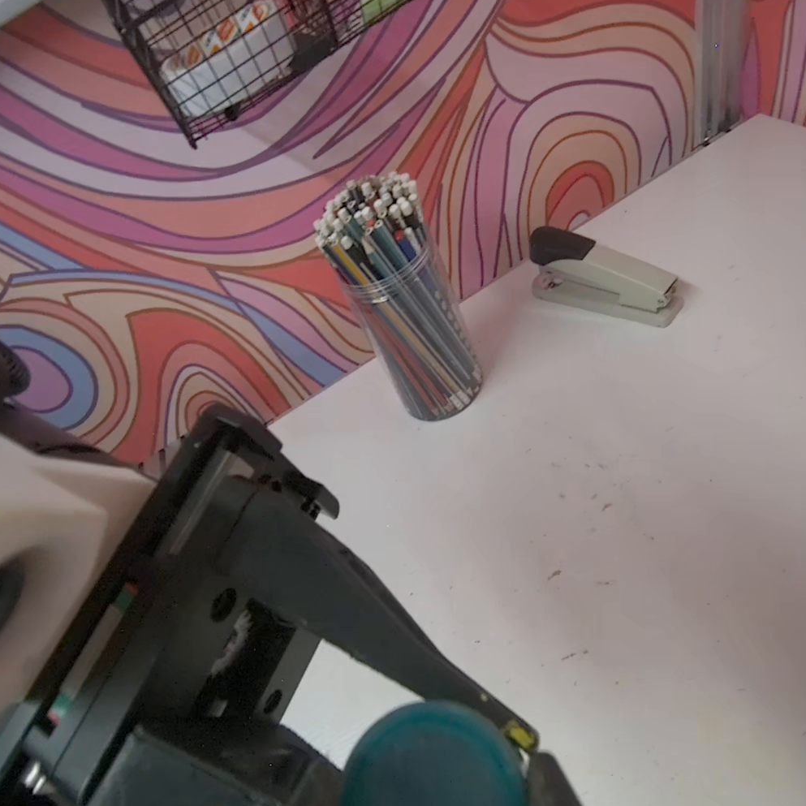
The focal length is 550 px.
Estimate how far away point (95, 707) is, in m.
0.118
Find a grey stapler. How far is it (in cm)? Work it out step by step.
Pixel: (596, 279)
Edge pixels: (530, 258), (680, 298)
Size in the image = √((680 − 530)² + (298 − 258)²) = 155 px
Physical size ≈ 14.6 cm
Depth = focal length × physical size / size in the image = 550 × 14.6 / 155 = 51.8 cm
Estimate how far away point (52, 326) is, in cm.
54.6
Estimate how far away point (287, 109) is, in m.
0.513
